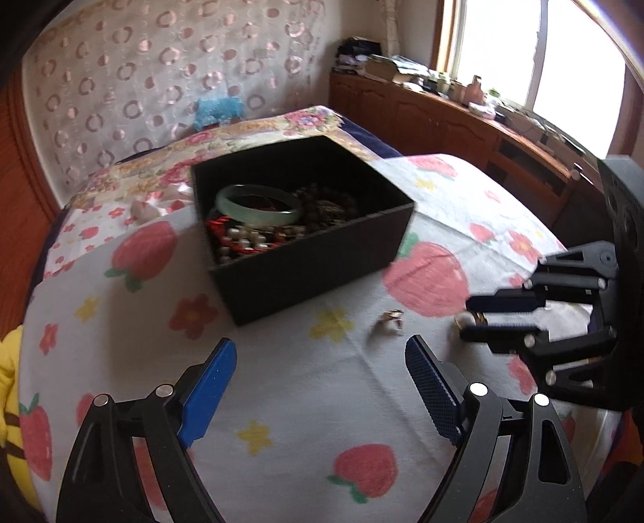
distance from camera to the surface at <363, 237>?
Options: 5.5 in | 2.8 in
5.5 in
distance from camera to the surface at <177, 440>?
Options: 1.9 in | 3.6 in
1.9 in
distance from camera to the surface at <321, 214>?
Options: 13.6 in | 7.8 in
7.8 in
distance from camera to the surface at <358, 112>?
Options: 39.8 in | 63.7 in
63.7 in
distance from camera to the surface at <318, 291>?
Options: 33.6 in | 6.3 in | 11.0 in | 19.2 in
6.3 in
